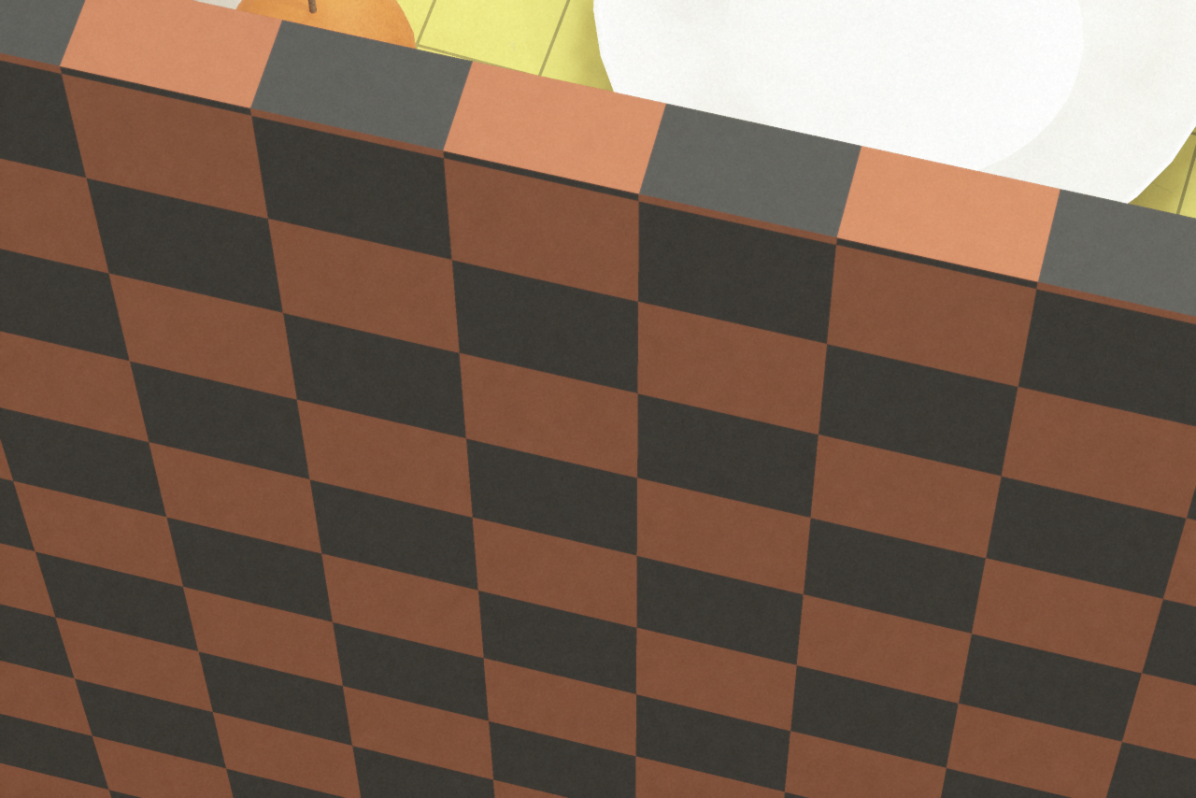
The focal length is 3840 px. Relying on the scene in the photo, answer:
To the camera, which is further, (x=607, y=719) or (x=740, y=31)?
(x=740, y=31)

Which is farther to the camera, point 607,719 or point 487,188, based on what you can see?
point 607,719

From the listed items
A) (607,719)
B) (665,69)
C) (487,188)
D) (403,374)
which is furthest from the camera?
(665,69)

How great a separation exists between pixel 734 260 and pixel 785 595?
137 millimetres

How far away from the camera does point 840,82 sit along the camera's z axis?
4.378ft

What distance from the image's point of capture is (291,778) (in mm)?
992

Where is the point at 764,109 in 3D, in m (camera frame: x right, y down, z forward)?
(0.058, -0.100, 1.329)

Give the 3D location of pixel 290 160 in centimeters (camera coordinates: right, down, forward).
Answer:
(-5.7, -4.4, 71.4)

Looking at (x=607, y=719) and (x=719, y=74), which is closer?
(x=607, y=719)

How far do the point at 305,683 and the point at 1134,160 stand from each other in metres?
0.470

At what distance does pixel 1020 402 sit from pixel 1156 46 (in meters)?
0.630

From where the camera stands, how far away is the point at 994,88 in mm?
1333

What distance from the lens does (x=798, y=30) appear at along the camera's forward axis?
134.5cm

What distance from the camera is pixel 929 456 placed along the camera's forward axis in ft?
2.460

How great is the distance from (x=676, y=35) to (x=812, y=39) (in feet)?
0.158

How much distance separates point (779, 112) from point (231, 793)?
40.8 centimetres

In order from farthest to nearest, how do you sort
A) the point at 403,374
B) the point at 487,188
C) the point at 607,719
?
the point at 607,719, the point at 403,374, the point at 487,188

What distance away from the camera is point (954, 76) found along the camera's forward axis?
1335mm

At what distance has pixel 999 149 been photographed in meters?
1.321

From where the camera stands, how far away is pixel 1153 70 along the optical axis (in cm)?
132.4

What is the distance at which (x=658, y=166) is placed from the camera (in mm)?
694

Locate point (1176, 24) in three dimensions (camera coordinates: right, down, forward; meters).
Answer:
(0.200, -0.130, 1.329)

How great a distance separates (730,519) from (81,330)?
140 millimetres
